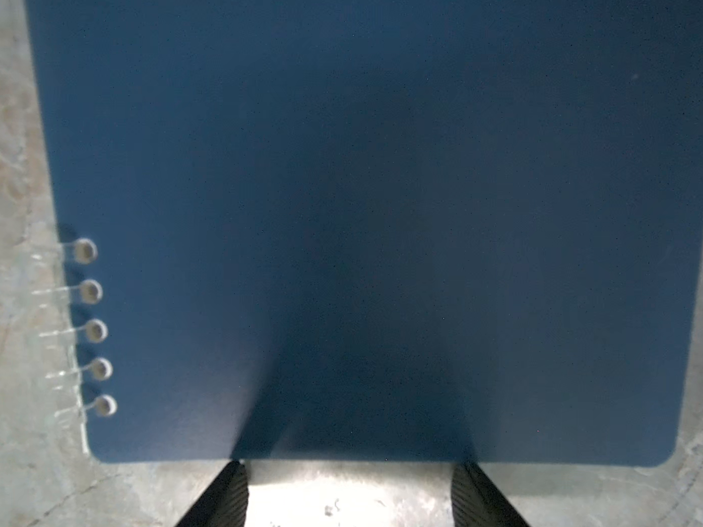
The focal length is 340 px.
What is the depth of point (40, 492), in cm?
10.4
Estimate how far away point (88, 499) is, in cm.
10.4
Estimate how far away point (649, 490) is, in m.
0.10
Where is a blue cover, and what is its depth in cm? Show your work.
Pixel: (384, 192)
Edges: (62, 226), (702, 226)
Size in the image = 702 - 62 = 640 px
Physical size ≈ 16.4 cm
Distance = focal length * physical size / size in the image = 340 * 16.4 / 640 = 8.7 cm
